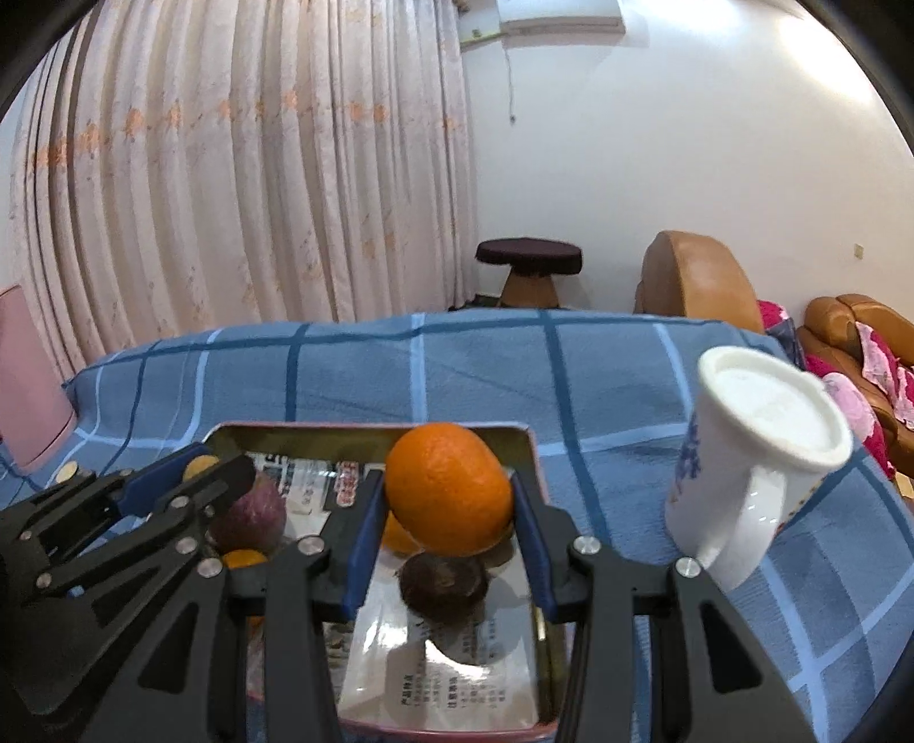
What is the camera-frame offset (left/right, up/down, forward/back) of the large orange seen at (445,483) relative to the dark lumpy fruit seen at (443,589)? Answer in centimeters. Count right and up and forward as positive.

(0.1, 5.4, -2.8)

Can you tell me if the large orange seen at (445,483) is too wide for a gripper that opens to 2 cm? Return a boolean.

True

